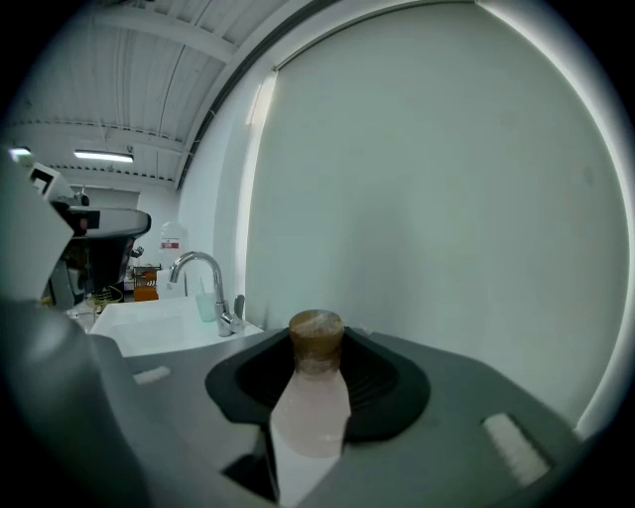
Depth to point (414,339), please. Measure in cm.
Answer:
29.0 cm.
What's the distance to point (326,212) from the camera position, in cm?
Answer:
44.3 cm.
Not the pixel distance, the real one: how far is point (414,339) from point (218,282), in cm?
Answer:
54.4 cm.
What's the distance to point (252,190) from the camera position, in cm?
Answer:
71.2 cm.
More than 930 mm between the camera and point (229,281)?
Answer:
No.
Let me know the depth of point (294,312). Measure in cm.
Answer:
50.7 cm.
